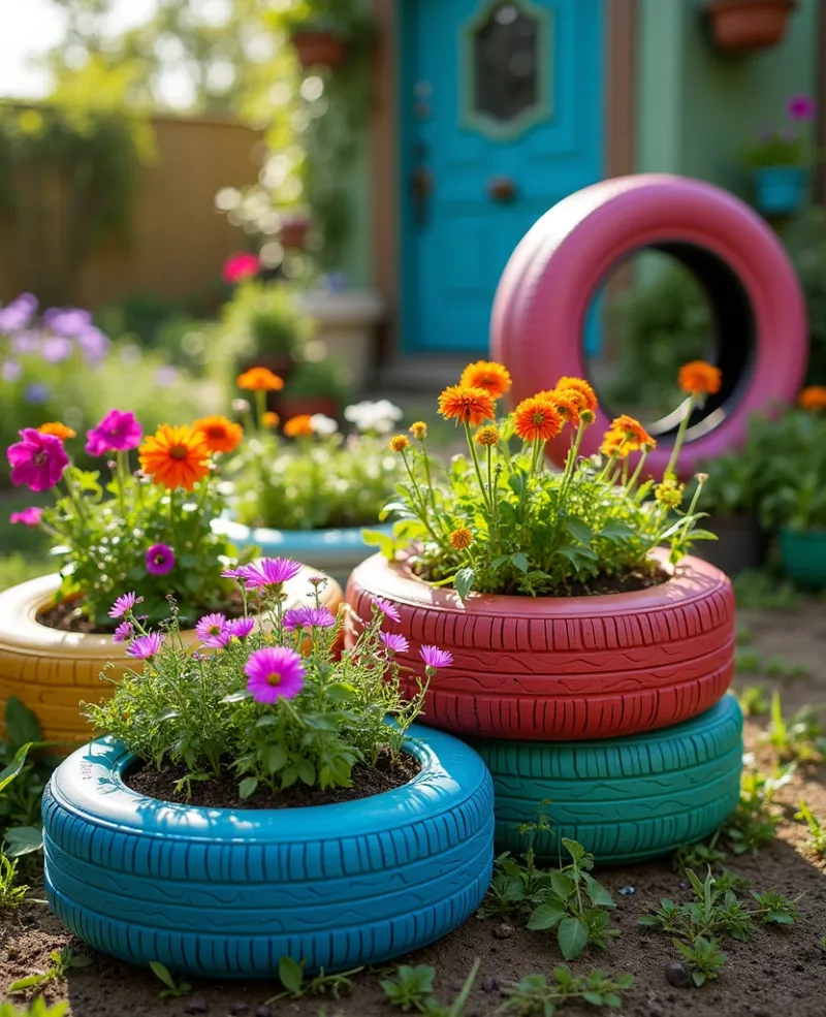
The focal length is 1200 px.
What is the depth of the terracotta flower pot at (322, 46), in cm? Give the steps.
Opposite edges: (292, 45), (347, 45)
Physical size ≈ 38.5 cm
Size in the image = 347 − 292 = 55 px
Depth = focal length × physical size / size in the image = 1200 × 38.5 / 55 = 840.0 cm
